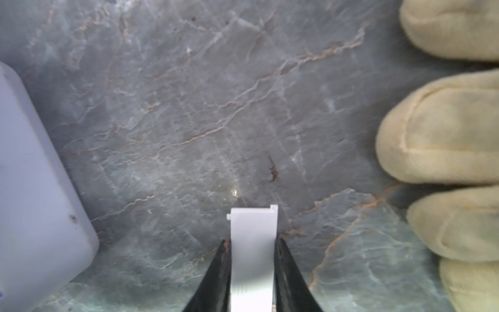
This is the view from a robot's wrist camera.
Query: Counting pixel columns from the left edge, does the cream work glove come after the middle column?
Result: Yes.
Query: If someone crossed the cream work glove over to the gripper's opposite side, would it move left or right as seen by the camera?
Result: Left.
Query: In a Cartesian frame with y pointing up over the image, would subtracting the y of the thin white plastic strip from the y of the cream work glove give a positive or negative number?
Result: Positive.
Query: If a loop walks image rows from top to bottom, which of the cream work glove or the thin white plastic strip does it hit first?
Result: The cream work glove.
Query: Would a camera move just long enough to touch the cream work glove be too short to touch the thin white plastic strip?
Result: Yes.
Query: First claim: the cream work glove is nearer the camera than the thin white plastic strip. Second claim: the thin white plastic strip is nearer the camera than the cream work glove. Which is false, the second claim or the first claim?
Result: The second claim.
